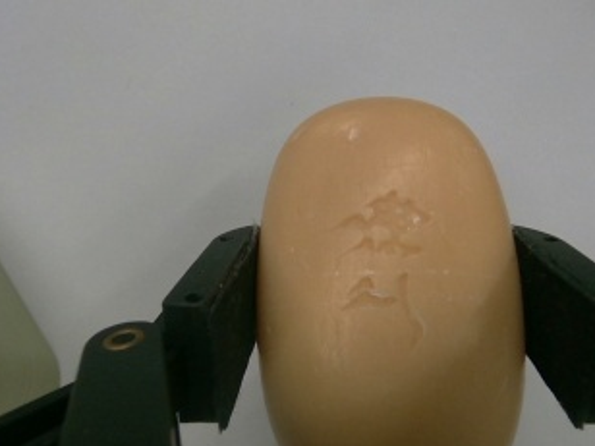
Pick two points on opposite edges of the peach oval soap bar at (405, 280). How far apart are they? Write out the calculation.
True span ~ 5.2 cm
Endpoints: (259, 280), (518, 280)
Span in pixels = 518 - 259 = 259 px
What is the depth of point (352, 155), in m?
0.084
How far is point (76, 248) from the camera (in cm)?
16.7
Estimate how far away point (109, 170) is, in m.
0.181
